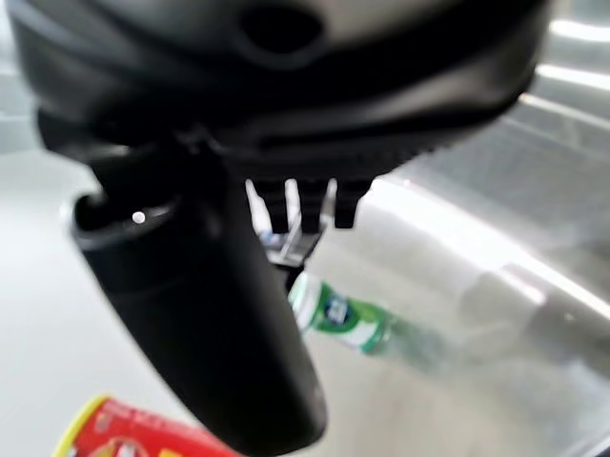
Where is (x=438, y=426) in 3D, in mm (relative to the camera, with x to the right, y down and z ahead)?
(105, 146, 225)

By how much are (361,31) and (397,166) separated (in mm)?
36

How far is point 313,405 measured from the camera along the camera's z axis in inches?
2.66

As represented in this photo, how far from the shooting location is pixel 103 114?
0.05 m

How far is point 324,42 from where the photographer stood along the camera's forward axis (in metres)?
0.04

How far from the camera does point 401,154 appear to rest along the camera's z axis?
0.06 meters

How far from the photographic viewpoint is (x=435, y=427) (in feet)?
0.74

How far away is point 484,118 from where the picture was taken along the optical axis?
5.6 centimetres

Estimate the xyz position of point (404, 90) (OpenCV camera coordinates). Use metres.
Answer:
(0.016, -0.024, 0.047)

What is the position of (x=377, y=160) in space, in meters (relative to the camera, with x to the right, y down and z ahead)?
(0.017, -0.018, 0.065)

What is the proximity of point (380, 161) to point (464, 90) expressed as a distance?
0.02 metres

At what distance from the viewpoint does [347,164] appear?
65 mm

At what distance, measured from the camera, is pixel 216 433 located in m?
0.06

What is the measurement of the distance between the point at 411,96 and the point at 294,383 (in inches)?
2.38

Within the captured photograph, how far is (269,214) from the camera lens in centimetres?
15.9

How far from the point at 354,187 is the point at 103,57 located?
124 millimetres

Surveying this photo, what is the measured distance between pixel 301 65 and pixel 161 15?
20 mm

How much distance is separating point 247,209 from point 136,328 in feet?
0.10
